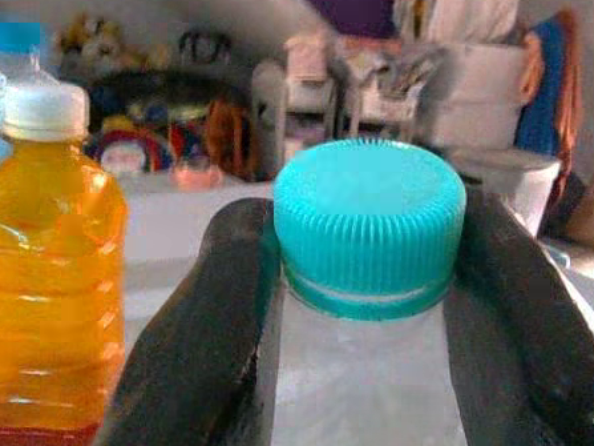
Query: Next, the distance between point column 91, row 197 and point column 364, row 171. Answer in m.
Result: 0.142 metres
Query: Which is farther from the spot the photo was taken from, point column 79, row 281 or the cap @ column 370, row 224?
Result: Point column 79, row 281
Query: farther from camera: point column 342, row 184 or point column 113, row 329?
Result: Point column 113, row 329
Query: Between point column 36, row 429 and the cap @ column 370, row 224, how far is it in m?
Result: 0.200 metres
